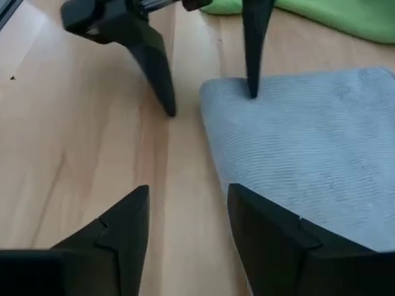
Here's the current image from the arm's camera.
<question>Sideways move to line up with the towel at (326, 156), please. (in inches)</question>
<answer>right by 3.6 in</answer>
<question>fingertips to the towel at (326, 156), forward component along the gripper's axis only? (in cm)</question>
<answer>approximately 5.9 cm</answer>
